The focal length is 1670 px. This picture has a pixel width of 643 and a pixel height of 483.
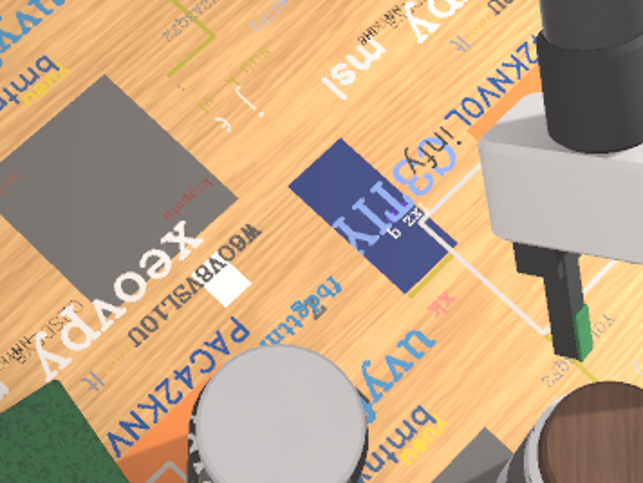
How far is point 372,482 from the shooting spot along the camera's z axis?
88.9cm

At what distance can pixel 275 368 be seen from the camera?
0.781 meters

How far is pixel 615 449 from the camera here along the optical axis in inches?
30.62

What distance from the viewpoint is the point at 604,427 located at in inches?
30.76

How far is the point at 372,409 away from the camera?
0.904 meters

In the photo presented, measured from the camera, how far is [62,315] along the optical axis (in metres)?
0.910
